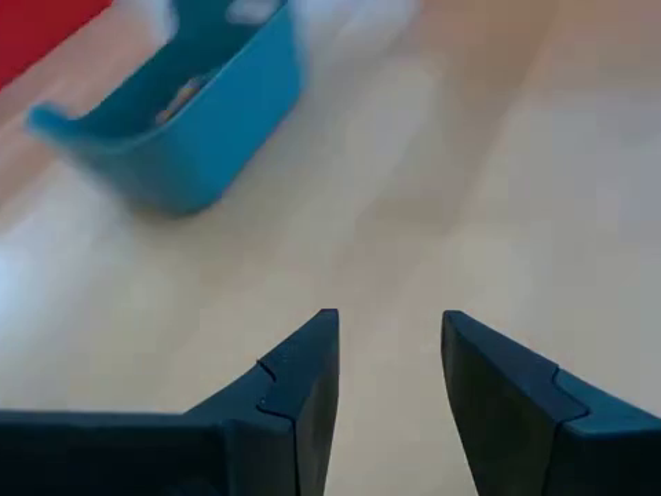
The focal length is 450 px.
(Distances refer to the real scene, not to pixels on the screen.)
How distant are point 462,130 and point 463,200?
52mm

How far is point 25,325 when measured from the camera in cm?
23.0

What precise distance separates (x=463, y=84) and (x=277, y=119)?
0.115 m

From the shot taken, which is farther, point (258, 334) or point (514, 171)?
point (514, 171)

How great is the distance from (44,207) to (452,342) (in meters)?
0.290

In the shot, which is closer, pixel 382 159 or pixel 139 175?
pixel 139 175

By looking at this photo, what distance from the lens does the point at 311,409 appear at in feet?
0.233

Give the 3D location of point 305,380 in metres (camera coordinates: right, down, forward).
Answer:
(-0.004, 0.021, 0.069)

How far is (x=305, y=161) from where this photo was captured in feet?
0.851

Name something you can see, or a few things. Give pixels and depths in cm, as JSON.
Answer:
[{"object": "tray", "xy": [179, 124], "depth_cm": 20.6}]

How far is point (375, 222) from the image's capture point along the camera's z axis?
0.221m

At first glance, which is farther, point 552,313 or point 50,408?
point 50,408

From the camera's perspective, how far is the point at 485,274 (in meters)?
0.191

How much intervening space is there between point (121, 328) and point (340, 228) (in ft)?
0.385

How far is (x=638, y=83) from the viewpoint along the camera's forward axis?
24.0 centimetres

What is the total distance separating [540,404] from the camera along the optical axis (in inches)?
2.37

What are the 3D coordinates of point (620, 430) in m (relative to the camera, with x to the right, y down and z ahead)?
(0.030, 0.019, 0.044)

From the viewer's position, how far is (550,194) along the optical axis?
0.209m
